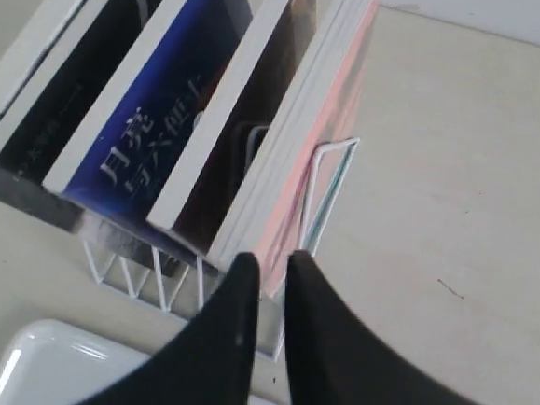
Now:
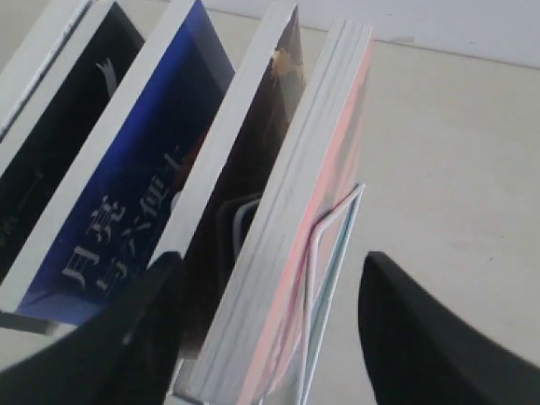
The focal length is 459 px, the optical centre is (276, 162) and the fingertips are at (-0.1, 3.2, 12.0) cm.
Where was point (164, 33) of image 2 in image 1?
out of view
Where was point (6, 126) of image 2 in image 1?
[53, 40]
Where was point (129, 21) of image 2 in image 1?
out of view
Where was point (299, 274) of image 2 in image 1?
[301, 187]
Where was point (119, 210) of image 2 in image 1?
[148, 122]
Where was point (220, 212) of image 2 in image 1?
[235, 132]
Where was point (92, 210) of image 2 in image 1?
[128, 117]
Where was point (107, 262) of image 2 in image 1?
[135, 167]
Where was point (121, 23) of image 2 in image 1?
out of view
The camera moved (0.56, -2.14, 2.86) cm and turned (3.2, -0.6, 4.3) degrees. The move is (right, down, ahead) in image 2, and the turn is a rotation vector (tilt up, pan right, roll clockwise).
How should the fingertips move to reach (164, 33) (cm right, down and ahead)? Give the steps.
In image 1: out of view, so can't triangulate
Estimated depth ≈ 19.4 cm
Right of the camera = (x - centre x) * depth / focal length = (164 - 276) * 19.4 / 459 = -4.7 cm
Down from the camera = (y - centre y) * depth / focal length = (33 - 162) * 19.4 / 459 = -5.5 cm
From the fingertips = (right, down, depth) - fingertips = (-4.7, -5.5, 19.4) - (-0.1, 3.2, 12.0) = (-4.6, -8.7, 7.4) cm
Would closing now pinch that exact spot? no
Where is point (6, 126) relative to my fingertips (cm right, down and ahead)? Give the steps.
In image 1: (53, 40)
Lens distortion: small
With the camera's turn undone = (53, 40) rotated by (-3.2, 0.6, -4.3) degrees = (54, 84)
Disparity in x = 54 - 6 = 48 px
Pixels from centre = 54 - 276 = -222 px
Depth = (focal length * move right - pixels from centre * move ahead) / disparity = (459 * 0.56 - (-222) * 2.86) / 48 = (257.04 - (-634.92)) / 48 = 891.96 / 48 = 18.6 cm
Right of the camera ≈ -10.8 cm
Down from the camera ≈ -1.4 cm
From the fingertips = (right, down, depth) - fingertips = (-10.8, -1.4, 18.6) - (-0.1, 3.2, 12.0) = (-10.7, -4.6, 6.6) cm
Would closing now pinch that exact spot? no
